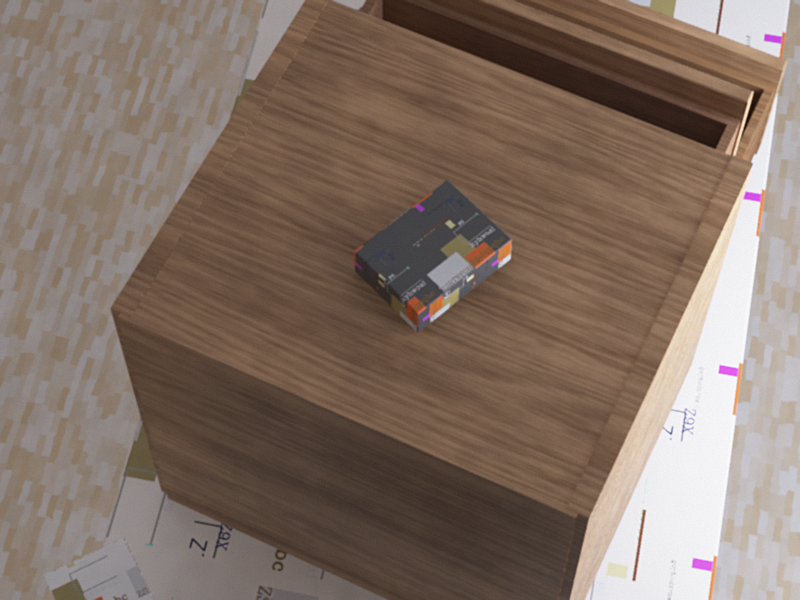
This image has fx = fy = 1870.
What is the distance between the camera and the spot at pixel (285, 493)? Tell me briefly.
From the lens, the spot at pixel (285, 493) is about 4.9 feet away.
So how far away from us is the box at (432, 255) in this picture? Tell me briefly.
The box at (432, 255) lies at roughly 4.4 feet from the camera.
Report the depth value at the spot at pixel (134, 414). Tell me briefly.
The distance between the lens and the spot at pixel (134, 414) is 7.7 feet.
How far off is the spot at pixel (746, 165) from whoever took this picture? Tell me briefly.
Measured from the camera, the spot at pixel (746, 165) is 4.6 feet away.
